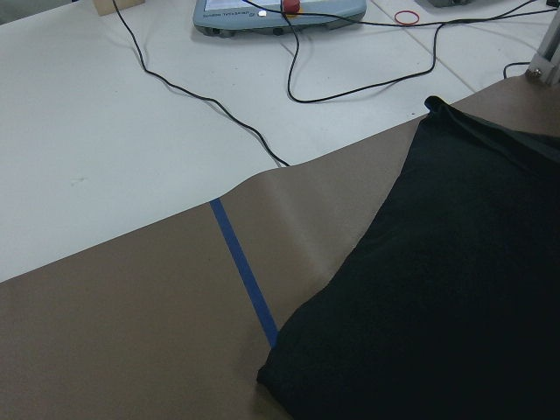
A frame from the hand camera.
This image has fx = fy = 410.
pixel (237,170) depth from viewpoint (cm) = 54.3
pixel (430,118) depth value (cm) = 41.2
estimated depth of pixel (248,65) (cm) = 66.5
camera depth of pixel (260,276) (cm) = 33.9
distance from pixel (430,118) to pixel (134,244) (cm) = 31.2
